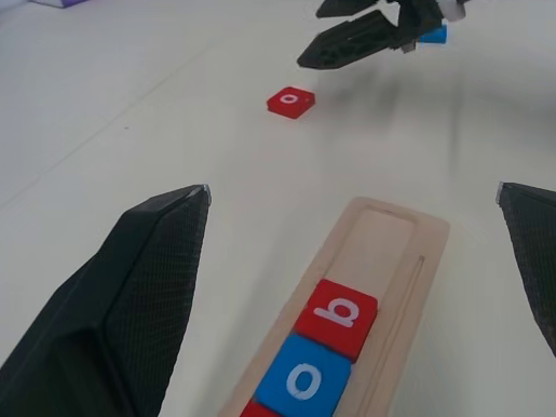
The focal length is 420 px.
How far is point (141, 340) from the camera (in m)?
0.066
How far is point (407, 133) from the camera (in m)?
0.331
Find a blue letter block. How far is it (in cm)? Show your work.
Pixel: (307, 376)
Endpoints: (271, 364), (338, 399)
Apparent size = sqrt((338 - 271)^2 + (399 - 364)^2) = 76 px
Actual size: about 3.3 cm
Distance from the camera = focal length * actual size / apparent size = 420 * 3.3 / 76 = 18.2 cm
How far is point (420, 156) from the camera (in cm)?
31.0
